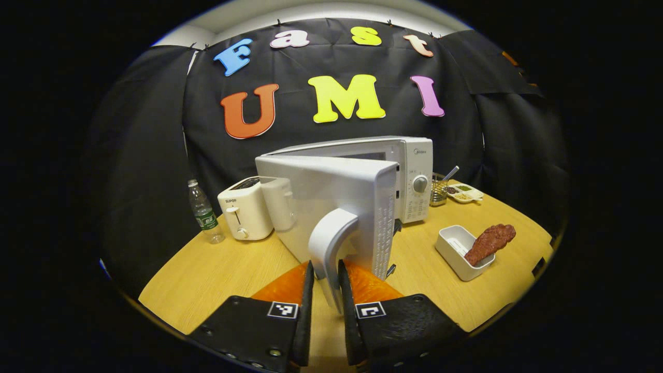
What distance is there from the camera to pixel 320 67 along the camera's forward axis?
599 mm

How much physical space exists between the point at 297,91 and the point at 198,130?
532mm

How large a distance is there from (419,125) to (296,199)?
78.8cm

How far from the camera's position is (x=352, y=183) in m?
0.111

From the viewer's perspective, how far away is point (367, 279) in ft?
0.328

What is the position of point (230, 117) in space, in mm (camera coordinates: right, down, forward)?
(-467, -382, 603)

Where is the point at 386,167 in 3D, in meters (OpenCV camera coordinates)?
(0.037, -0.016, 0.106)

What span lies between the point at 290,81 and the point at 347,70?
0.929ft

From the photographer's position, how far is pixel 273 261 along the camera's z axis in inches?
12.39

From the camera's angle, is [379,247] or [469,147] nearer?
[379,247]

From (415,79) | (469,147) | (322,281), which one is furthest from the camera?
(469,147)

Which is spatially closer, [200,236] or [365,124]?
[200,236]

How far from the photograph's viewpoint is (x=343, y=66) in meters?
0.602

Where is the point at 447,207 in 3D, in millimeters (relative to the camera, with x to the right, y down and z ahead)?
(374, 68, 431)

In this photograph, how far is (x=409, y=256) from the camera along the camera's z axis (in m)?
0.281

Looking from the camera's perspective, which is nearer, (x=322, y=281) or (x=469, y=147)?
(x=322, y=281)

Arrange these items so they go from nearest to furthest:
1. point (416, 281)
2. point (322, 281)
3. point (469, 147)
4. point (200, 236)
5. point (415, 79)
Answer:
point (322, 281), point (416, 281), point (200, 236), point (415, 79), point (469, 147)

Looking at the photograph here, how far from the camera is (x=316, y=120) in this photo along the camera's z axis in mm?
682

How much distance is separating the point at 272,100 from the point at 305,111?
0.169 m

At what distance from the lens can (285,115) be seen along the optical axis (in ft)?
2.143

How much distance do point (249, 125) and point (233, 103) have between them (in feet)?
0.558

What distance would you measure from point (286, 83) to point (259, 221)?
2.283ft

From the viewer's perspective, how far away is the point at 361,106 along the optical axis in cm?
67.6
